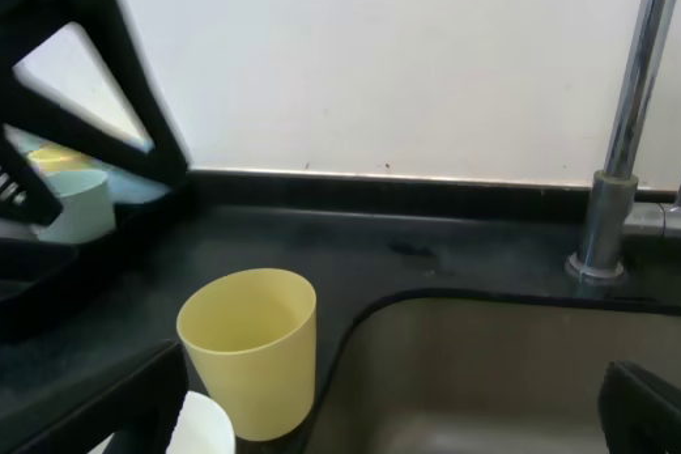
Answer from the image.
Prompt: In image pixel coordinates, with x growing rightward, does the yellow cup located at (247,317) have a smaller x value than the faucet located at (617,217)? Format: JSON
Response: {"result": "yes"}

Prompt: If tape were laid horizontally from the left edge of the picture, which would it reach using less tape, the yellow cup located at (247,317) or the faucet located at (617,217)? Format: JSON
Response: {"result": "the yellow cup"}

